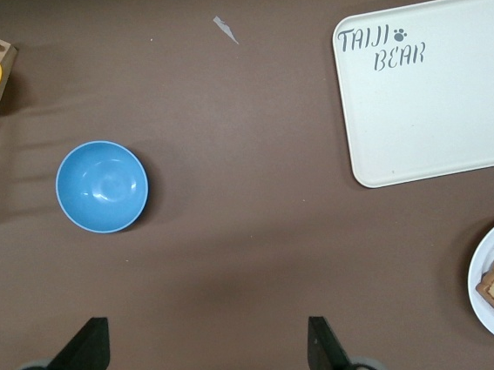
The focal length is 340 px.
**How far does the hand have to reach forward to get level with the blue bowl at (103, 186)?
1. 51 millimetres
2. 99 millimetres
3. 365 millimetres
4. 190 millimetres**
3.

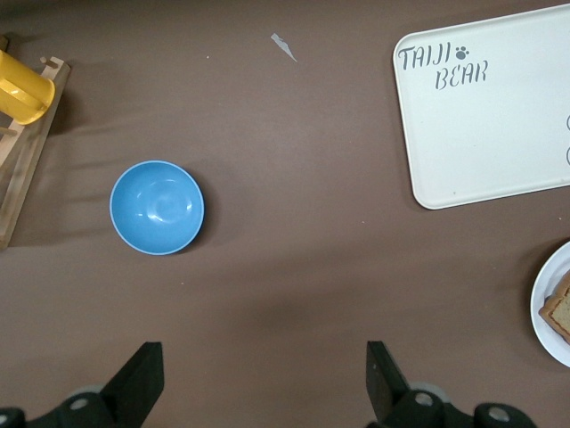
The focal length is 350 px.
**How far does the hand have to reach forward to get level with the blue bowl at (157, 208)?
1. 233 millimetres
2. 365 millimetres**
2.

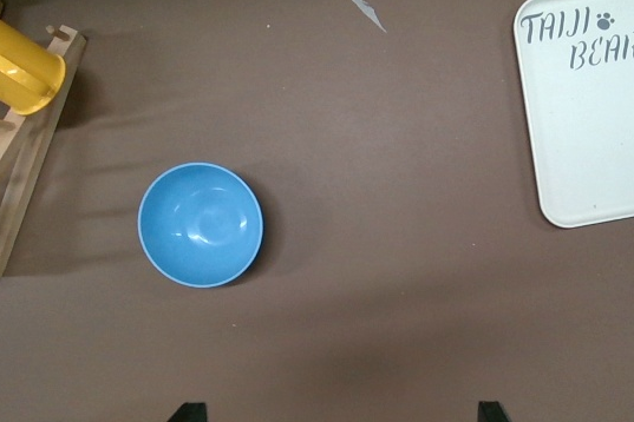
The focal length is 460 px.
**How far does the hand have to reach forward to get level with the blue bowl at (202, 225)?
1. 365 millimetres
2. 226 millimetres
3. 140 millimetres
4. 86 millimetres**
1.

